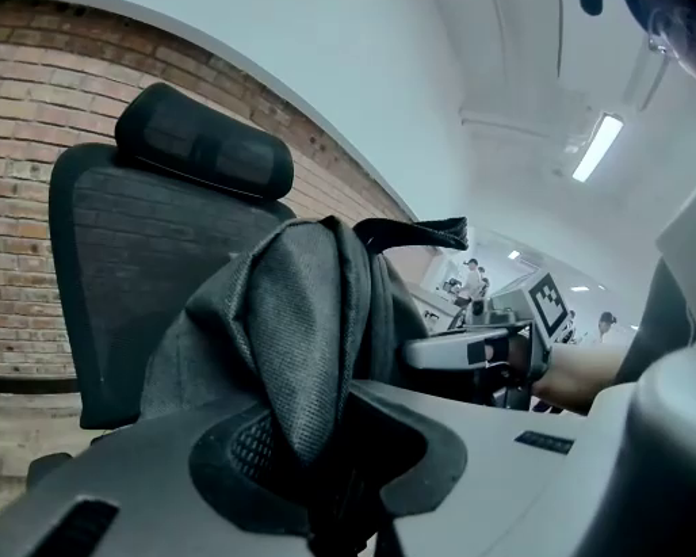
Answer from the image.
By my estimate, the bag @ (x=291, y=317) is 0.09 m from the camera.
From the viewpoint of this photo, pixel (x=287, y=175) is 0.41 m away.
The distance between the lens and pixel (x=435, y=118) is 1.39 m.
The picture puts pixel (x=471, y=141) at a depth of 2.37 m.
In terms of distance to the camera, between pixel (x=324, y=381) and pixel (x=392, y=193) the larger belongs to pixel (x=392, y=193).
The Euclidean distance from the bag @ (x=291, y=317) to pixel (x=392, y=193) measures 1.53 m.
